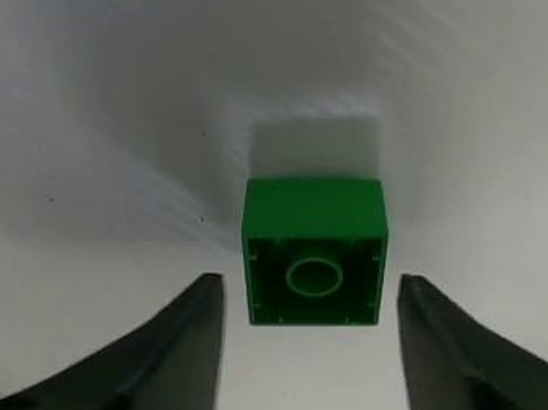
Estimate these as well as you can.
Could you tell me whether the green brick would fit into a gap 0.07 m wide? Yes
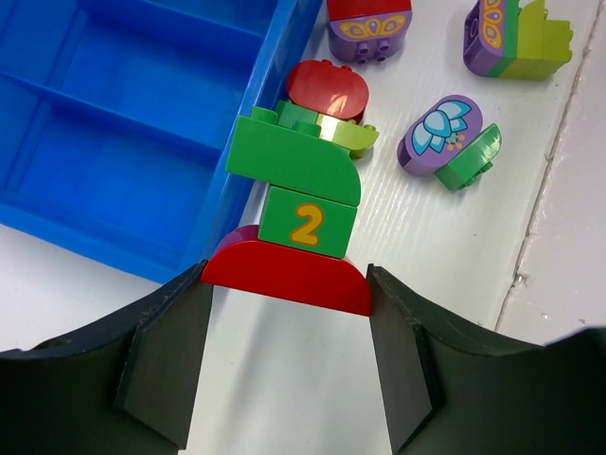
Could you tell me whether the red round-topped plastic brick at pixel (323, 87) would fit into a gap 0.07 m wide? Yes
